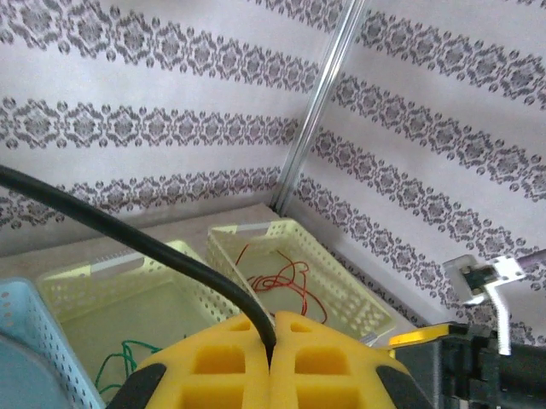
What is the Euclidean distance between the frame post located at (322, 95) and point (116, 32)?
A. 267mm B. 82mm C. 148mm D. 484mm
D. 484mm
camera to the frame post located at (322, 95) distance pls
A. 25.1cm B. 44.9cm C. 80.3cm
C. 80.3cm
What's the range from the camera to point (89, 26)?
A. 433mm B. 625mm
A. 433mm
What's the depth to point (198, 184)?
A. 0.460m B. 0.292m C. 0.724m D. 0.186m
C. 0.724m
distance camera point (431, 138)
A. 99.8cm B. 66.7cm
B. 66.7cm
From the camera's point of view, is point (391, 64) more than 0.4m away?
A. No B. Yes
B. Yes
